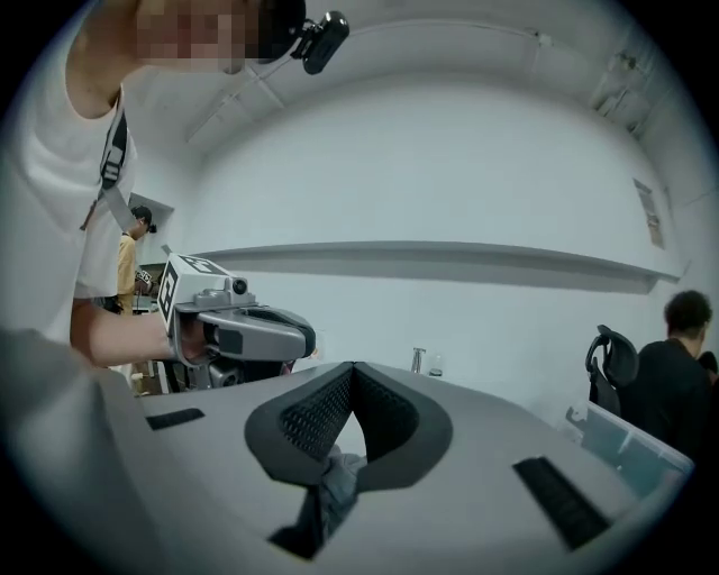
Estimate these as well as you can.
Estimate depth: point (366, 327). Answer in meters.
around 0.893 meters
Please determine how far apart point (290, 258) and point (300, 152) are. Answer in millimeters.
around 778 millimeters
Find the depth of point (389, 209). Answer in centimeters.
around 75.5 centimeters
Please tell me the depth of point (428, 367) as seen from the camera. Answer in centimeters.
around 76.0 centimeters
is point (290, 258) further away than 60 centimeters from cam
yes
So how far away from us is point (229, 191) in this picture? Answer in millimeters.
around 1250 millimeters
